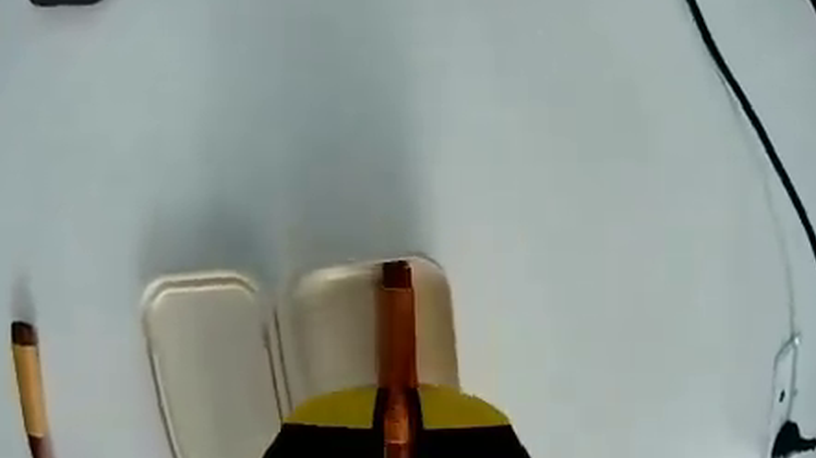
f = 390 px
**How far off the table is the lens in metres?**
0.145 metres

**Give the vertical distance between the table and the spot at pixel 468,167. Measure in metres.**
0.000 metres

